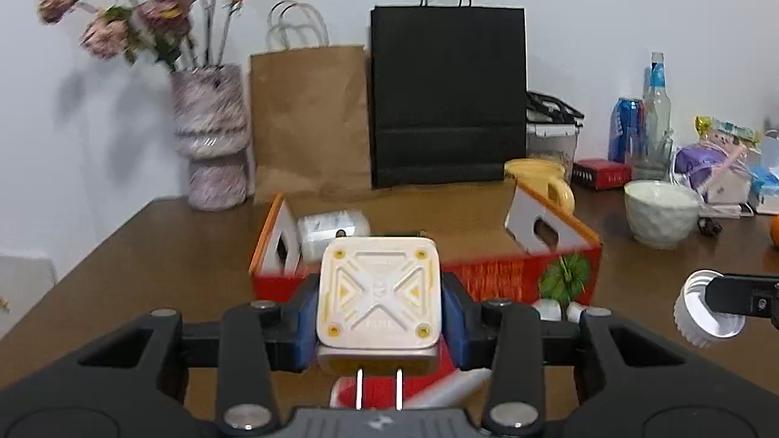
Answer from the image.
Operator: With x increasing to the right across the image, is the x-coordinate of the cream square charger plug less than that of the white ribbed lid?
Robot: yes
Operator: If I poke the white ribbed lid on its right side, will it slide toward the centre of the photo?
Robot: yes
